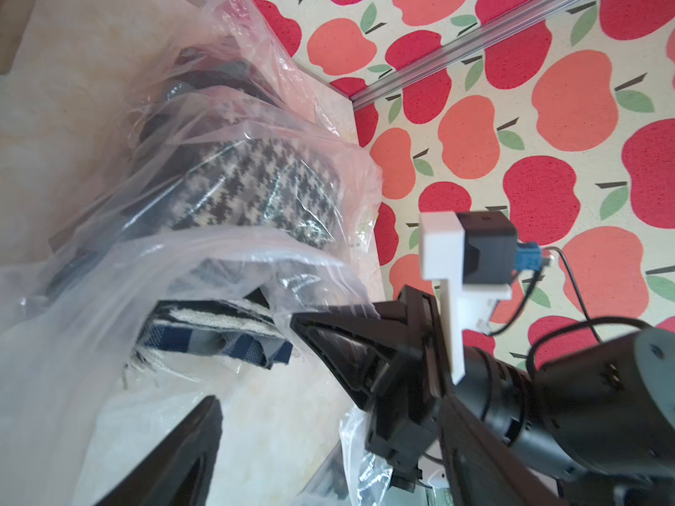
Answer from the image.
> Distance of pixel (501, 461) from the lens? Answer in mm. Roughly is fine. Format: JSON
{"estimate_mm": 68}
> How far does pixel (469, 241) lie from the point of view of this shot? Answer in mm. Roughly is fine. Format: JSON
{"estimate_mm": 140}
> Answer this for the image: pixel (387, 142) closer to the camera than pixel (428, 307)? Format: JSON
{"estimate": false}
